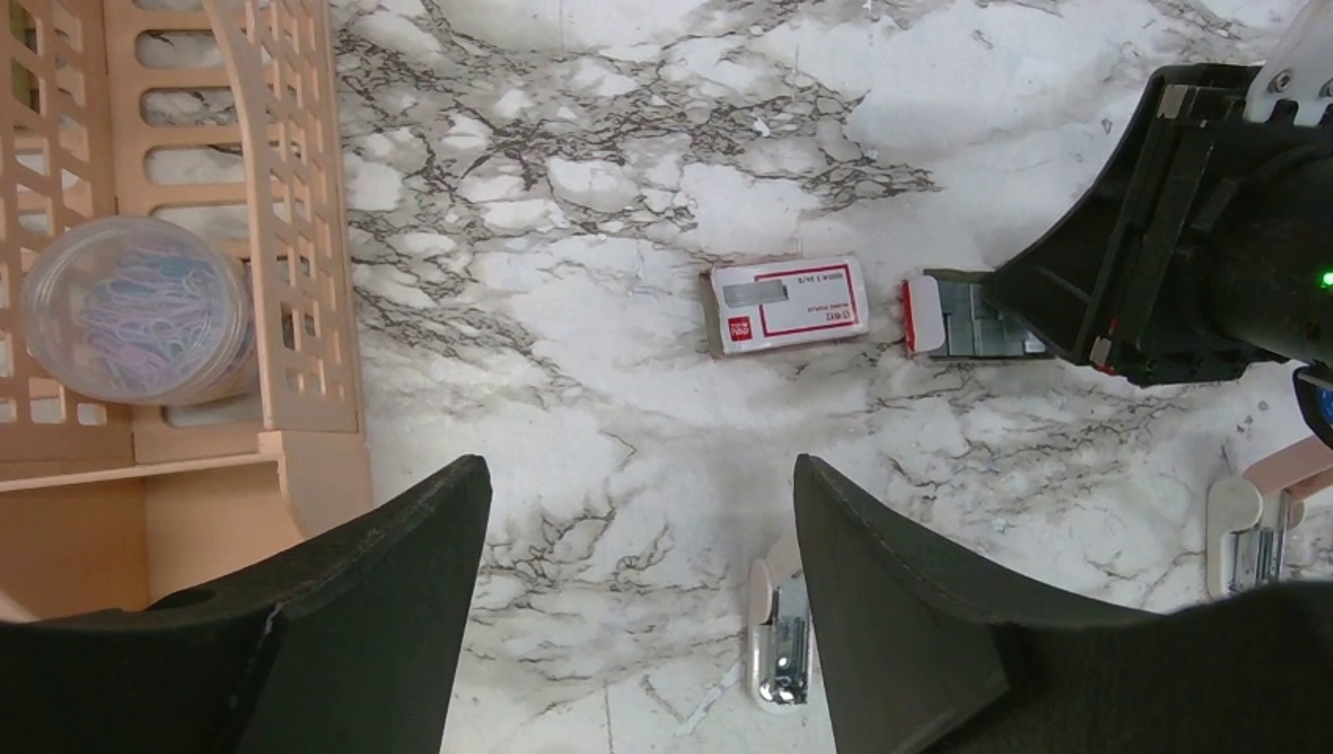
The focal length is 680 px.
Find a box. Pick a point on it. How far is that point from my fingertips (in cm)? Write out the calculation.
Where the fingertips would meet: pixel (639, 471), depth ≈ 14.9 cm
Box: pixel (780, 305), depth ≈ 29.1 cm
Forward = object depth - fingertip depth = 29.1 - 14.9 = 14.2 cm
Right of the fingertips ≈ 5.3 cm
Down from the fingertips ≈ -5.3 cm
Distance = sqrt(forward^2 + right^2 + down^2) = sqrt(14.2^2 + 5.3^2 + (-5.3)^2) = 16.1 cm
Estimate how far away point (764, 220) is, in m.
0.310
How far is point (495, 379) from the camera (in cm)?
28.4
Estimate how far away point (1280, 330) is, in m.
0.189
